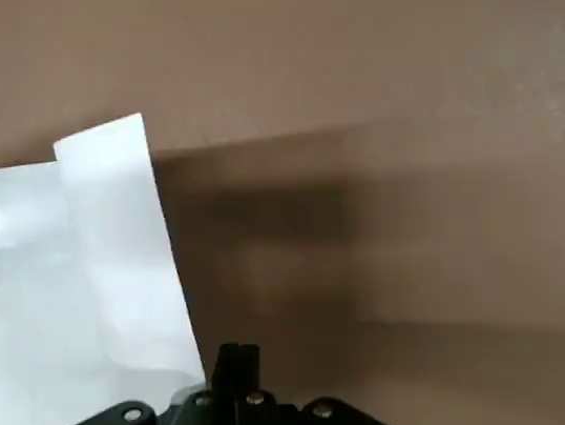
Query: Need to know how much deeper the spot at pixel x=193, y=268 is than the spot at pixel x=435, y=142. Give it in centimeters. Roughly is fine.
Result: 5
Query: Pick the farther one: the spot at pixel x=382, y=2 or the spot at pixel x=35, y=241.
Result: spot at pixel x=35, y=241
Query: distance from the spot at pixel x=435, y=142 to the spot at pixel x=382, y=2 (centimeters)? Roughly is fine.
Result: 6
Query: Is the camera closer to the spot at pixel x=137, y=321 than to the spot at pixel x=259, y=138? Write 1 for yes and 0 for no.
Result: 1
Query: From the camera, how far is the spot at pixel x=482, y=375 (centimeters)? Roughly is fine.
Result: 17
